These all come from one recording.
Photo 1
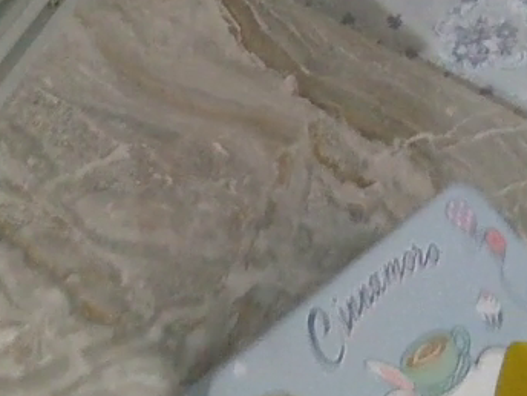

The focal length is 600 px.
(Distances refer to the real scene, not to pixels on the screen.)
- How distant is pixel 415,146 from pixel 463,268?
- Roughly 14 cm.
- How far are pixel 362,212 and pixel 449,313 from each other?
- Roughly 11 cm.
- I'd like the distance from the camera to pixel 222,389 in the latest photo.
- Roughly 23 cm.
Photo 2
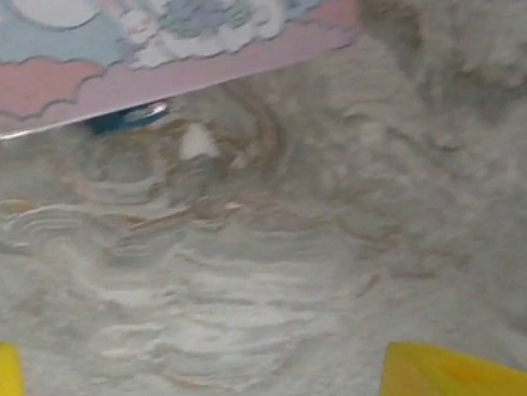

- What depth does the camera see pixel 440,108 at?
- Roughly 43 cm.
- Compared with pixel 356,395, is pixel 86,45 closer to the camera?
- Yes.
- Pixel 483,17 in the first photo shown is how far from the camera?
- Roughly 41 cm.
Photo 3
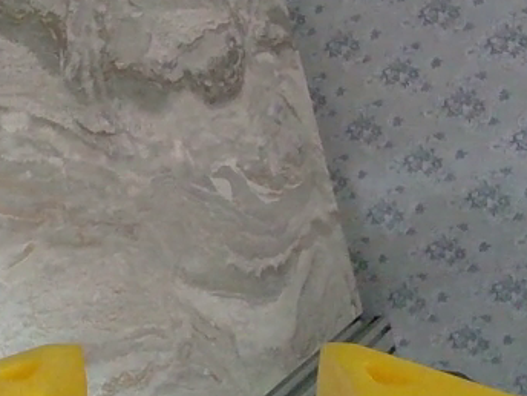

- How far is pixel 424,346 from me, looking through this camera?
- Roughly 83 cm.
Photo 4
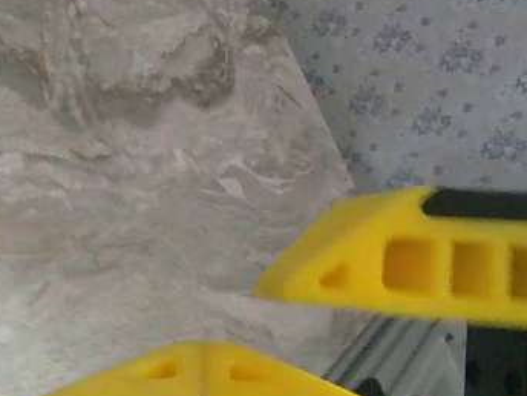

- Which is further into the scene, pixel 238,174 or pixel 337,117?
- Pixel 337,117.
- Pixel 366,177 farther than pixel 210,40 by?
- Roughly 20 cm.
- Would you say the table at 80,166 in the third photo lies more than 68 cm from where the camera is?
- No.
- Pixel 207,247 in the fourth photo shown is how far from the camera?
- Roughly 53 cm.
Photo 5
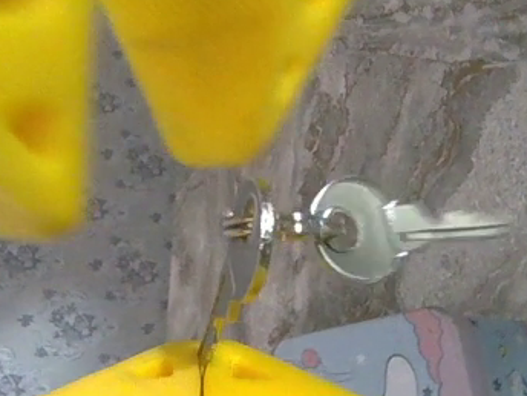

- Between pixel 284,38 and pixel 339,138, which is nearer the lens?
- Pixel 284,38.
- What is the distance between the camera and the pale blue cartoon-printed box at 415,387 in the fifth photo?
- Roughly 31 cm.
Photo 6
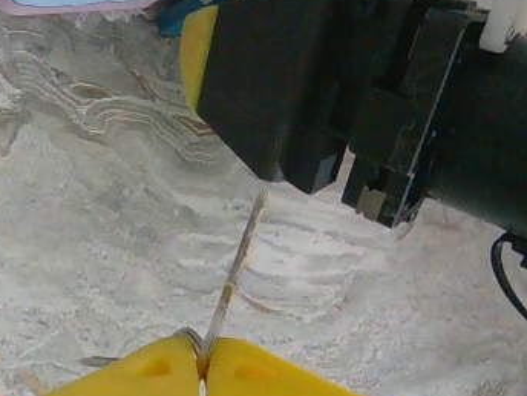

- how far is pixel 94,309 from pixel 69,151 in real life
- Roughly 5 cm.
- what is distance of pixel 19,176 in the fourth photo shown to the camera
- Roughly 41 cm.
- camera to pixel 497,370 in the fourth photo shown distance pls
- Roughly 17 cm.
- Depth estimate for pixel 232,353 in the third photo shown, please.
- Roughly 56 cm.
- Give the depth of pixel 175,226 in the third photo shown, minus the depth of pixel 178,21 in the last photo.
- 29 cm.
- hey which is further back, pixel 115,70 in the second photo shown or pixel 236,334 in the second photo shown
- Pixel 236,334 in the second photo shown.
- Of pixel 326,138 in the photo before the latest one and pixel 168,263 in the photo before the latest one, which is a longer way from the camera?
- Pixel 168,263 in the photo before the latest one.
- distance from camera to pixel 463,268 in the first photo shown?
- Roughly 29 cm.
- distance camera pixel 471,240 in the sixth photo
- Roughly 43 cm.
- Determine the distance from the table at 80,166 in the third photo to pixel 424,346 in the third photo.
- Roughly 56 cm.
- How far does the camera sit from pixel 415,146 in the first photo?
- Roughly 41 cm.
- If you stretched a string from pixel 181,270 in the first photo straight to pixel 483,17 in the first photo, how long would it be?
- Roughly 26 cm.
